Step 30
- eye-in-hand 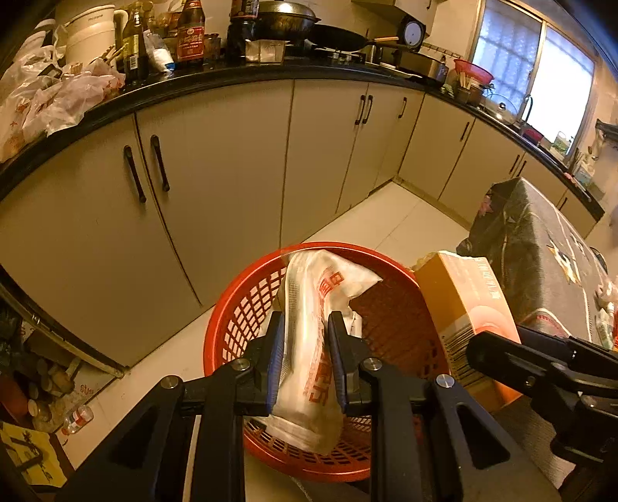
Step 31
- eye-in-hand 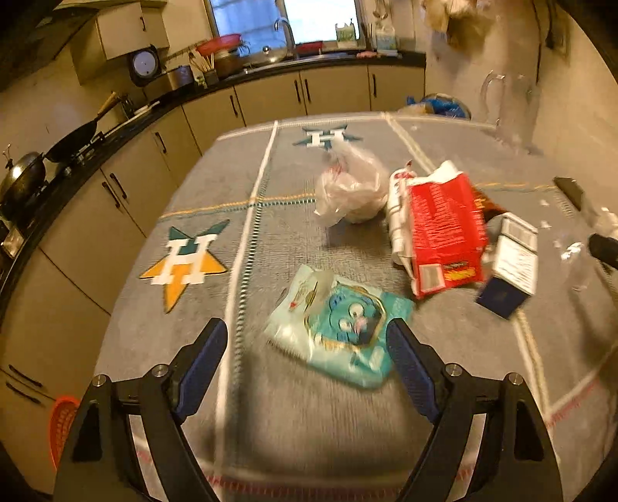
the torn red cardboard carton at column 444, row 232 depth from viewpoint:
0.14 meters
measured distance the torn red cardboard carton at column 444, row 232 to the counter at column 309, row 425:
0.15 meters
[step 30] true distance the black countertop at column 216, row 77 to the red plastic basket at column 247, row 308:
0.43 meters
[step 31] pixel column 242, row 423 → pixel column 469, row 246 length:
0.18 meters
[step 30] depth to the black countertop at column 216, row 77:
0.34 meters
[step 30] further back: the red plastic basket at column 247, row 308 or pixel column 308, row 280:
The red plastic basket at column 247, row 308
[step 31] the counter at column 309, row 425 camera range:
0.11 meters
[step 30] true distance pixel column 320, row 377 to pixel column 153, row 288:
0.62 meters
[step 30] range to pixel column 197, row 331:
0.79 meters
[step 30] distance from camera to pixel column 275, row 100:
0.49 meters
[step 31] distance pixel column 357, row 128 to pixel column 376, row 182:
0.27 meters
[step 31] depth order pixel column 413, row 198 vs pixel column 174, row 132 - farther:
Pixel column 174, row 132
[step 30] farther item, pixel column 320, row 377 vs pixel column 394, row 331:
Pixel column 394, row 331
